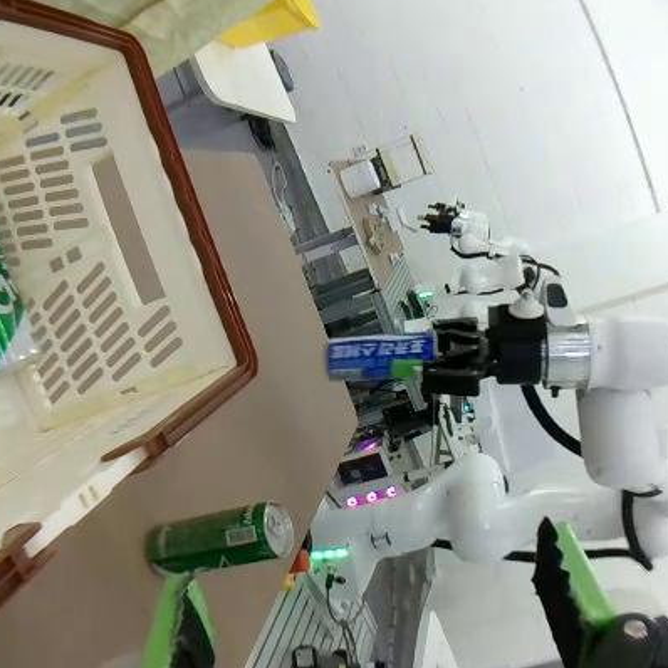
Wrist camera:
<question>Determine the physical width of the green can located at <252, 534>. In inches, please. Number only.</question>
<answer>1.8</answer>
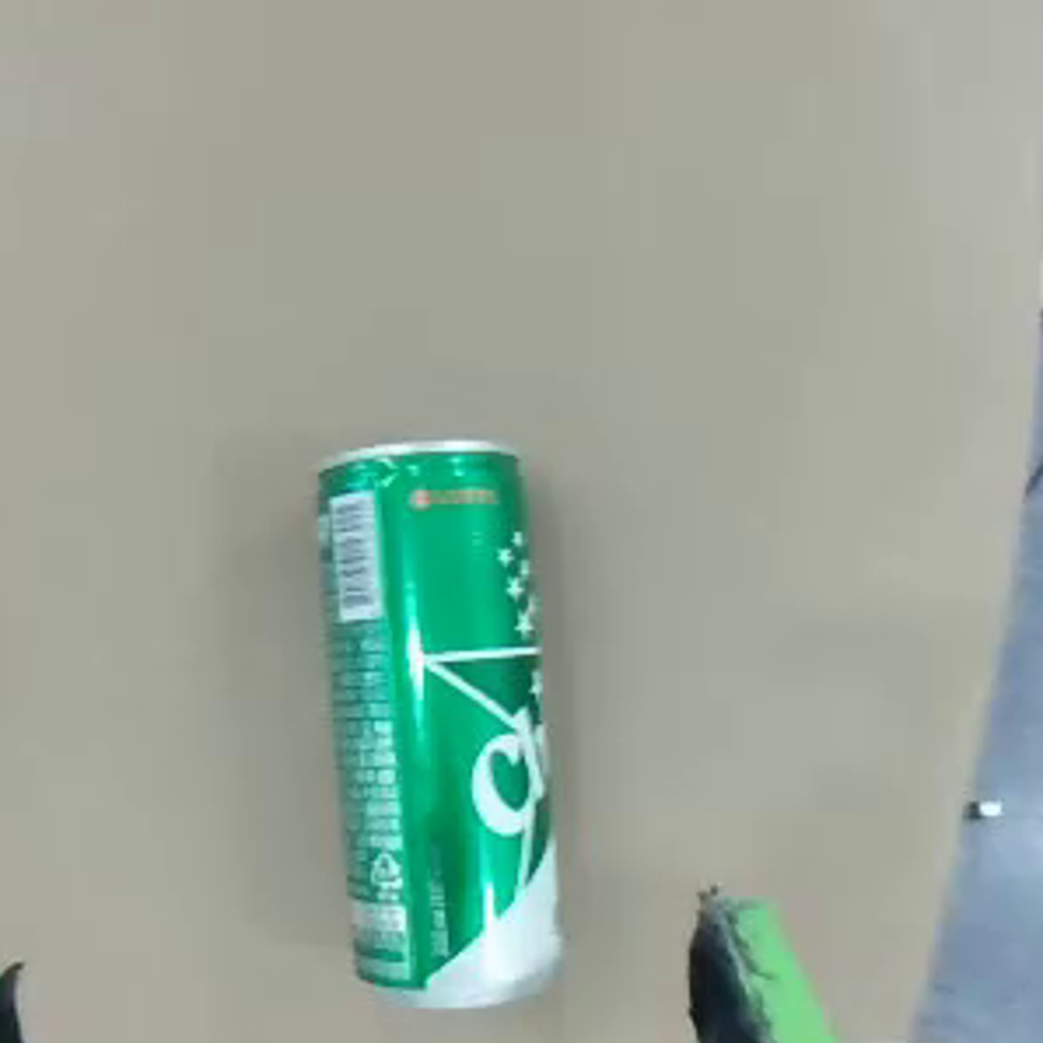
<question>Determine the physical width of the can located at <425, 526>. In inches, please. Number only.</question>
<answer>2.0</answer>
